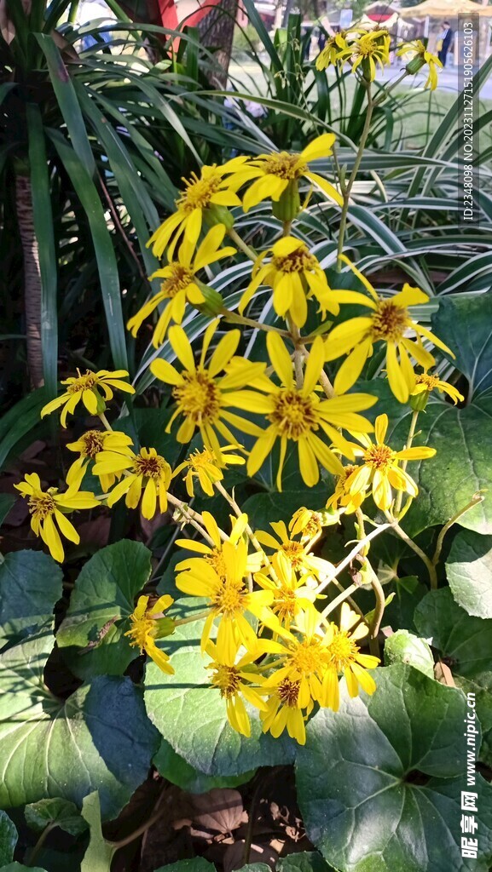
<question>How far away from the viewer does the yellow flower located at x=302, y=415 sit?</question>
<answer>0.250m</answer>
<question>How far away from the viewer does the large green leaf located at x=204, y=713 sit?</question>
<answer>0.362m</answer>
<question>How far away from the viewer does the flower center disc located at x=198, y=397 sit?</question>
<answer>0.250m</answer>
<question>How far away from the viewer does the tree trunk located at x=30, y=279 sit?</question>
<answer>0.598m</answer>
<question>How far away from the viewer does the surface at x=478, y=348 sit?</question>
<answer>0.423m</answer>
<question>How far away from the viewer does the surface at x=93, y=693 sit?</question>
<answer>0.399m</answer>
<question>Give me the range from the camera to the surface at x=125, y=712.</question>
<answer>0.393m</answer>
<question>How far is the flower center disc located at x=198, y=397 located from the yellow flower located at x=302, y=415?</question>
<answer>0.036m</answer>
